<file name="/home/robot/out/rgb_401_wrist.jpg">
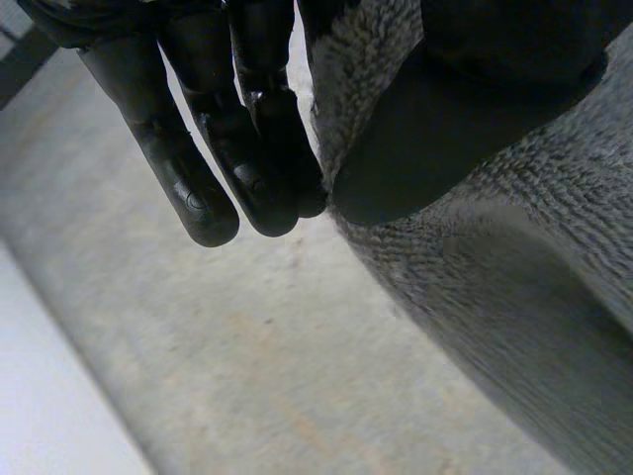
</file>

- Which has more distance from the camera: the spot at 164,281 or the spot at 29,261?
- The spot at 29,261
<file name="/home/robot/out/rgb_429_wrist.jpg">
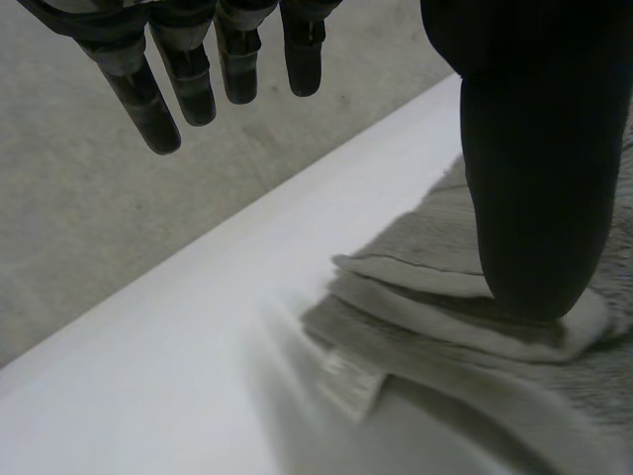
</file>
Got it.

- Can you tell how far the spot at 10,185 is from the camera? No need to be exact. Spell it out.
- Fifty-seven centimetres
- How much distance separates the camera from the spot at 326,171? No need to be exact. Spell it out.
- Sixty-seven centimetres
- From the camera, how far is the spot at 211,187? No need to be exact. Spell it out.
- Sixty-nine centimetres
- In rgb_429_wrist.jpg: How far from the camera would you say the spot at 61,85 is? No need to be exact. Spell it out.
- Fifty-seven centimetres
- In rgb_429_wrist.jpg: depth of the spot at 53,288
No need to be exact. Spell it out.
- Sixty-three centimetres
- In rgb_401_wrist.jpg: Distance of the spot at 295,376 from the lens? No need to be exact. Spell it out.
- Fifty-eight centimetres
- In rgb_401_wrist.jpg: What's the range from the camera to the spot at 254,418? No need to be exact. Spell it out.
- Fifty-nine centimetres
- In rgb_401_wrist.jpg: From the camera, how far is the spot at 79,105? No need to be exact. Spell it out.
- Eighty-six centimetres
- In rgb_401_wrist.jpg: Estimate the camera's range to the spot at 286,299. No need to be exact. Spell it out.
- Sixty-two centimetres
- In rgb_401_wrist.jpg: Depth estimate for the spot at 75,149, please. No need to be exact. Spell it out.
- Eighty-three centimetres
